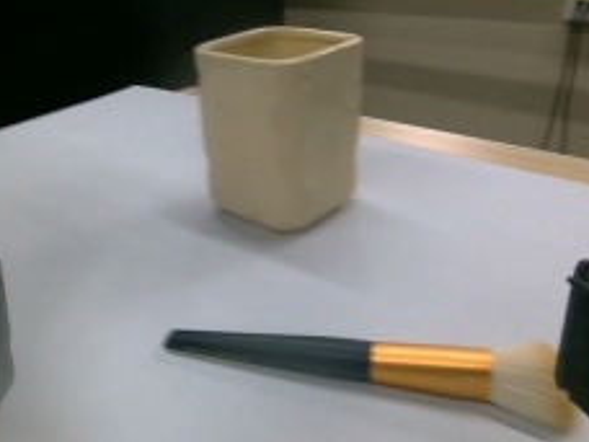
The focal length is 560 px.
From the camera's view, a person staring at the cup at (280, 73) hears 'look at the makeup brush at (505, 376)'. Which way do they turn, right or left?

right

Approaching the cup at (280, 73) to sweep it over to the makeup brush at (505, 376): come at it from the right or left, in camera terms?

left

